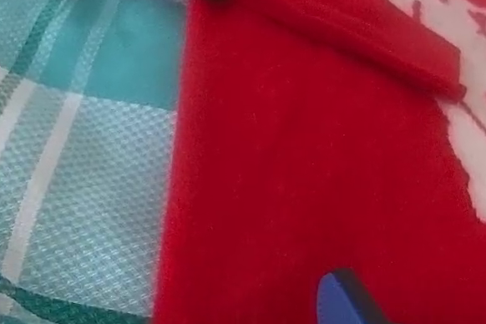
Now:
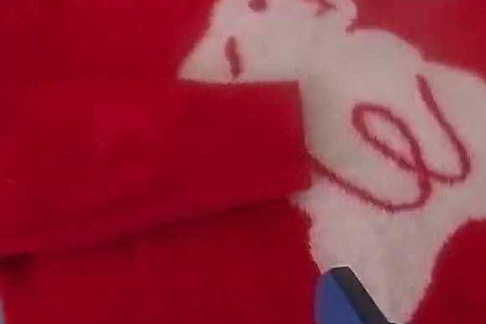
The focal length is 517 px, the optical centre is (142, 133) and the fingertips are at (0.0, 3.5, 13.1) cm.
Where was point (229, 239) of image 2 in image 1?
[395, 91]
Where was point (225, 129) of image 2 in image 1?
[408, 35]
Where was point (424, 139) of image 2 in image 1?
out of view
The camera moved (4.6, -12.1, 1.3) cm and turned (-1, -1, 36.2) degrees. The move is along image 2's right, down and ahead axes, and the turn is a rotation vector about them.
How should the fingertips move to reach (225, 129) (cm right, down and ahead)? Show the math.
In image 1: (408, 35)
Lens distortion: too large to triangulate
Estimated depth ~ 21.5 cm
Right of the camera = (x - centre x) * depth / focal length = (225 - 142) * 21.5 / 517 = 3.5 cm
Down from the camera = (y - centre y) * depth / focal length = (129 - 133) * 21.5 / 517 = -0.2 cm
Offset = (right, down, depth) - fingertips = (3.5, -0.2, 21.5) - (0.0, 3.5, 13.1) = (3.5, -3.7, 8.4) cm
Between the fingers? no
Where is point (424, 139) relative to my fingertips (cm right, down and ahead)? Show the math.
In image 1: out of view, so can't triangulate
Estimated depth ~ 18.9 cm
Right of the camera ~ 11.6 cm
Down from the camera ~ 0.2 cm
Offset = (right, down, depth) - fingertips = (11.6, 0.2, 18.9) - (0.0, 3.5, 13.1) = (11.6, -3.3, 5.8) cm
Between the fingers? no
